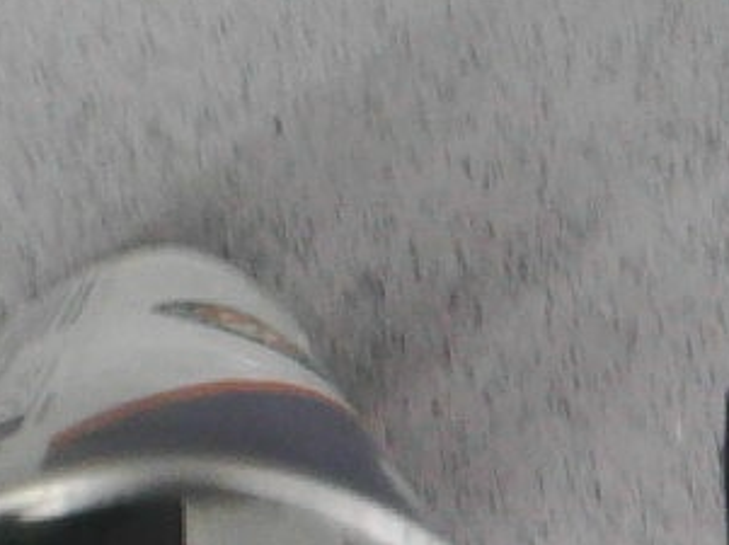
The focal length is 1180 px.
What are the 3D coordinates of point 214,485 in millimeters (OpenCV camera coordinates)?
(-14, 19, 110)

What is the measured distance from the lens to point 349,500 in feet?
0.406

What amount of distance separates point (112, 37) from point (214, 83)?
30mm

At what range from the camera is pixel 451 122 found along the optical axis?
329 mm

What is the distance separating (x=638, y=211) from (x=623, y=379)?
47 mm

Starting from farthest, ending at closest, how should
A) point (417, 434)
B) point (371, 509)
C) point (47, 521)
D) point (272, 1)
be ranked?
1. point (272, 1)
2. point (417, 434)
3. point (371, 509)
4. point (47, 521)

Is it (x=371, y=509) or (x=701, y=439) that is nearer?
(x=371, y=509)

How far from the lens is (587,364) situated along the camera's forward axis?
0.316 metres

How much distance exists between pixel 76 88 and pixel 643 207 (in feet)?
0.518

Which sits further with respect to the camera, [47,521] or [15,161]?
[15,161]

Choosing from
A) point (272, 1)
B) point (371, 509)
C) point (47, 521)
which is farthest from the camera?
point (272, 1)

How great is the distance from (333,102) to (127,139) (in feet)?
0.184

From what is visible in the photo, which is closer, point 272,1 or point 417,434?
point 417,434

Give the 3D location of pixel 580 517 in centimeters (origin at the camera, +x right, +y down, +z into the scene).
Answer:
(5.6, 6.3, 30.7)

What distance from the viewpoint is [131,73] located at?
0.326m

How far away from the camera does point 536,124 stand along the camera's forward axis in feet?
1.083

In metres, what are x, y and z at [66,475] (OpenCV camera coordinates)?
(-0.025, 0.017, 0.104)

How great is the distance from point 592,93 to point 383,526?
0.750ft

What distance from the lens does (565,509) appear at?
0.308 metres

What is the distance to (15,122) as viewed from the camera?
32.2 cm

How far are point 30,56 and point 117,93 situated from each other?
25mm

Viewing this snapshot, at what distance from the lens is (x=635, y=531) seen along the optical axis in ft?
1.009

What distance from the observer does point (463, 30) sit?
1.099 feet
